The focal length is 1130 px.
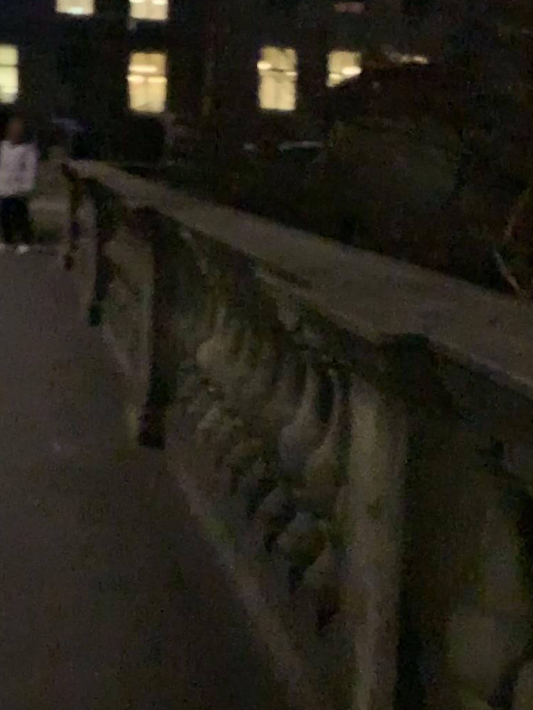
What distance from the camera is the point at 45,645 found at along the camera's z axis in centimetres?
293

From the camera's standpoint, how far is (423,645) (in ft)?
6.17

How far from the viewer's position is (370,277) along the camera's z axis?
2088 millimetres

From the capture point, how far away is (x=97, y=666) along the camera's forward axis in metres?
2.82

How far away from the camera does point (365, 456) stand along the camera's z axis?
6.18ft

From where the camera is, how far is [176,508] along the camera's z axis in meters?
4.05

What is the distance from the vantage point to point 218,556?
3.47 metres

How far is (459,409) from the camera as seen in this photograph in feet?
5.61

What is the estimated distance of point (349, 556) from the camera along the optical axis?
6.40 ft

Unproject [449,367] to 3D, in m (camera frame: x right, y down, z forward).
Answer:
(0.27, 0.02, 1.66)
